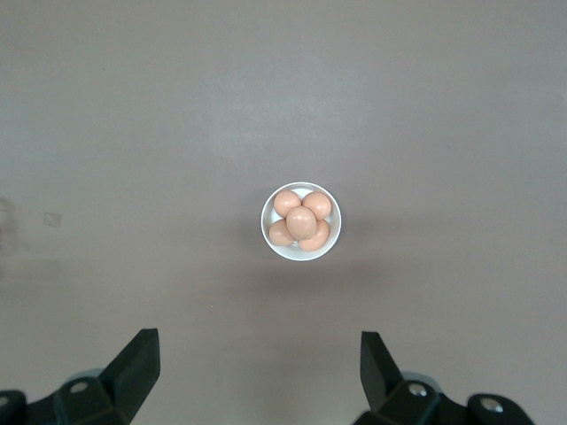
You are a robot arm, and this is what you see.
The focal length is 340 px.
* **distance camera to pixel (461, 401):** 600 millimetres
* **3D dist pixel (27, 217) to pixel (485, 374):** 833 millimetres
* **distance from camera to pixel (485, 374):** 596 millimetres
